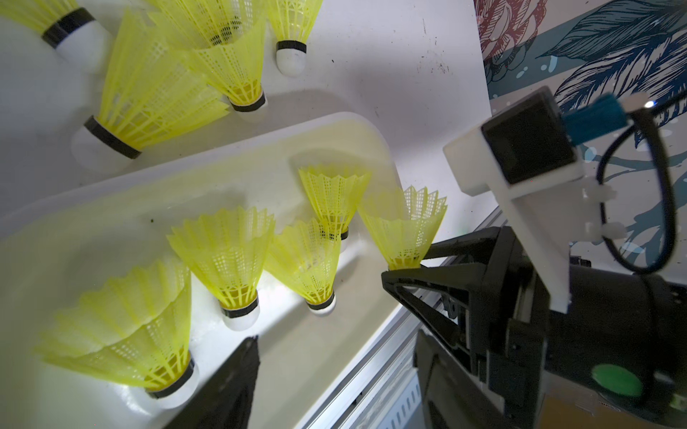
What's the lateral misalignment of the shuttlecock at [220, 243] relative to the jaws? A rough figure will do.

Left: 8 centimeters

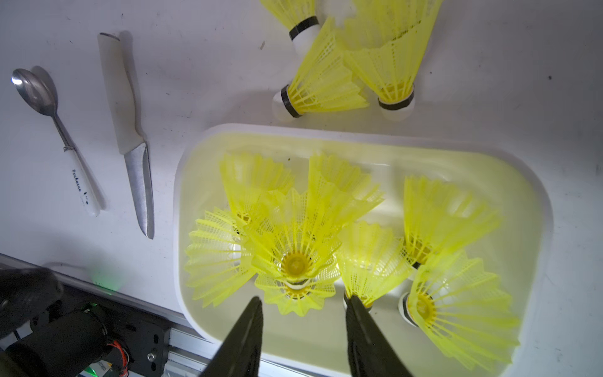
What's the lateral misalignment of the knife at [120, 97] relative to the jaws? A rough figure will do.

Left: 19 centimeters

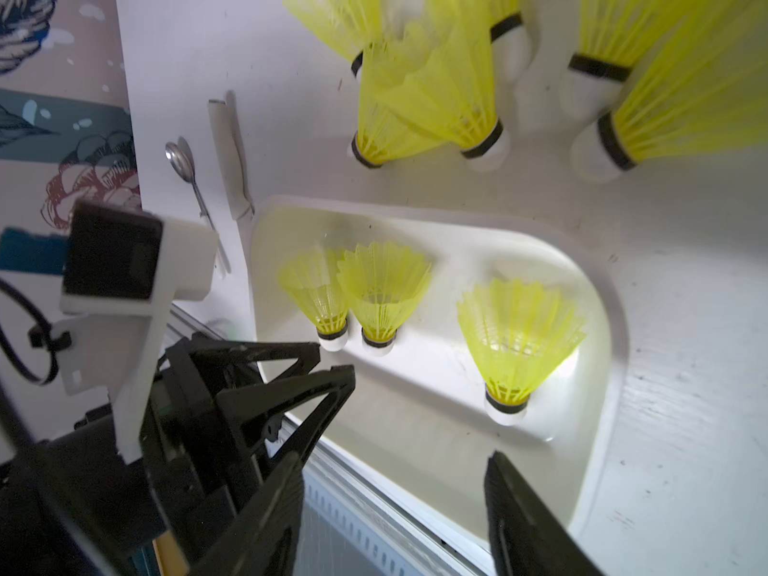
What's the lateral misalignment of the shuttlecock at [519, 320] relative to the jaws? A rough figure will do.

Right: 7 centimeters

